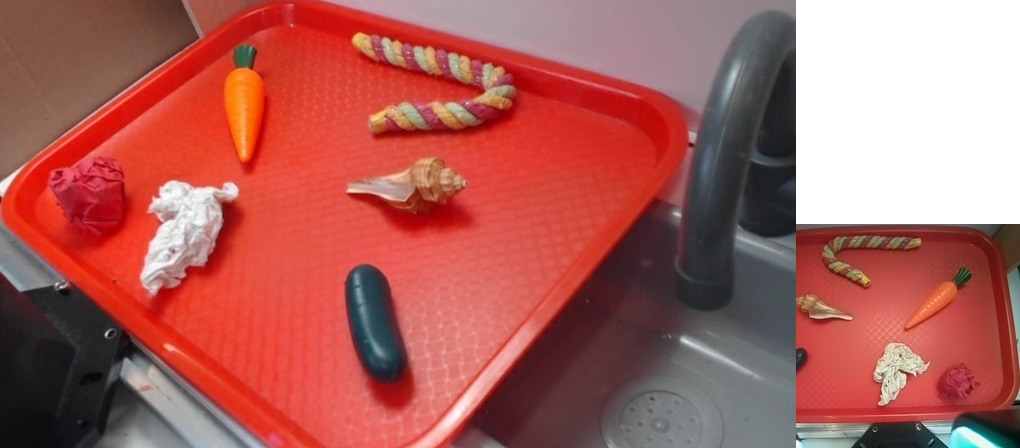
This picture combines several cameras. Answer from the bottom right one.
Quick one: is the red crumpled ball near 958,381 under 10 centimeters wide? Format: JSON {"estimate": true}
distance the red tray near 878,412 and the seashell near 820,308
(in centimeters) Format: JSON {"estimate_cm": 16.7}
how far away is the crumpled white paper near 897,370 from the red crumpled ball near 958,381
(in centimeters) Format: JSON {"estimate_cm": 8.1}
